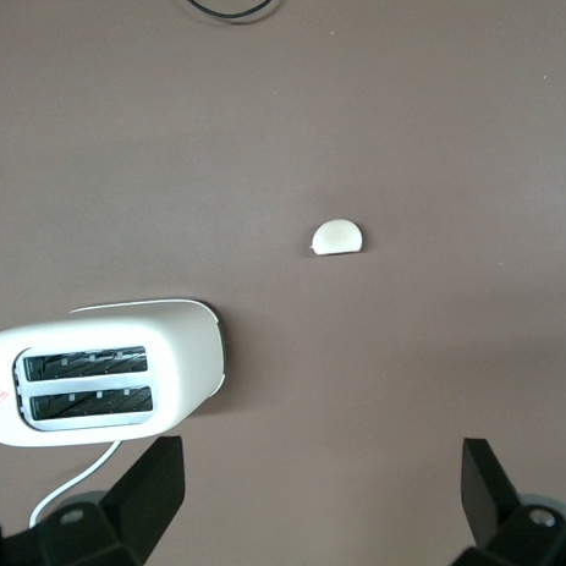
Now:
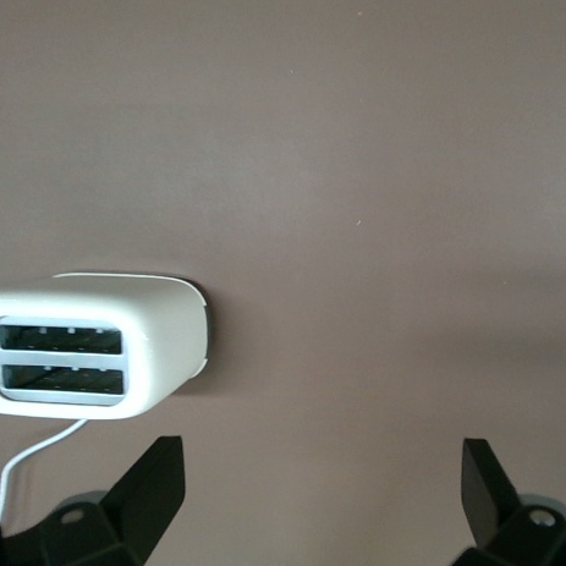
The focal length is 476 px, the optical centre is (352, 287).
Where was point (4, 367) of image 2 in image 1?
[31, 399]
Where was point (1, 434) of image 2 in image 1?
[26, 480]
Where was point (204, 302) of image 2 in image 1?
[217, 319]
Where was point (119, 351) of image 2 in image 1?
[144, 368]
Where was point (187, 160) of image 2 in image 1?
[186, 186]
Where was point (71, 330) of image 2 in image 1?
[92, 358]
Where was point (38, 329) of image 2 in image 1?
[60, 360]
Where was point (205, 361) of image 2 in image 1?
[224, 376]
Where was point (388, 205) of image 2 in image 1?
[381, 205]
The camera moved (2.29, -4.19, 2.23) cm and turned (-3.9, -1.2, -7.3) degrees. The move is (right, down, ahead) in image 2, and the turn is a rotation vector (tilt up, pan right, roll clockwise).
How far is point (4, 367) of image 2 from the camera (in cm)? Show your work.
Match in image 1: (31, 399)
Lens distortion: small
Without the rotation = (31, 399) rotated by (3.9, 1.2, 7.3) degrees = (39, 324)
Parallax in y = 324 - 367 = -43 px
Pixels from centre = 324 - 287 = 37 px
Depth = (focal length · move down - pixels from centre · move ahead) / parallax = (476 · (-4.19) - 37 · 2.23) / (-43) = (-1994.44 - 82.51) / (-43) = -2076.95 / (-43) = 48.3 cm
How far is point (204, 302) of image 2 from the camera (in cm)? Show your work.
Match in image 1: (217, 319)
Lens distortion: small
Without the rotation = (217, 319) rotated by (3.9, 1.2, 7.3) degrees = (227, 270)
Parallax in y = 270 - 302 = -32 px
Pixels from centre = 270 - 287 = -17 px
Depth = (focal length · move down - pixels from centre · move ahead) / parallax = (476 · (-4.19) - (-17) · 2.23) / (-32) = (-1994.44 - (-37.91)) / (-32) = -1956.53 / (-32) = 61.1 cm
